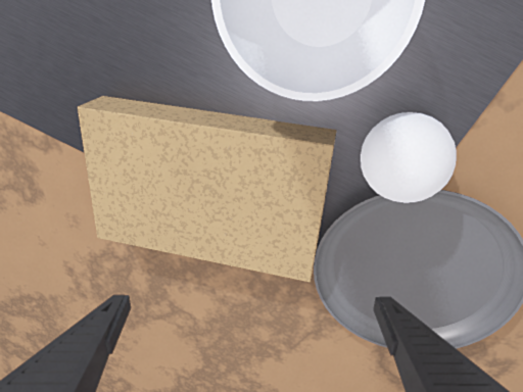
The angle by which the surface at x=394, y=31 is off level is 74 deg.
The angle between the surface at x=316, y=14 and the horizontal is 0 deg.
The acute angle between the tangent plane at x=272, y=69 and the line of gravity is 17 deg.
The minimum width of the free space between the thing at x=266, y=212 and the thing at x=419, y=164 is 1.9 centimetres.
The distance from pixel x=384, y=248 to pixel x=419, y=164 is 11.6 centimetres.
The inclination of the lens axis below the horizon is 59 deg.
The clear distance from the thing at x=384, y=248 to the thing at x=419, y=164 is 0.5 centimetres.
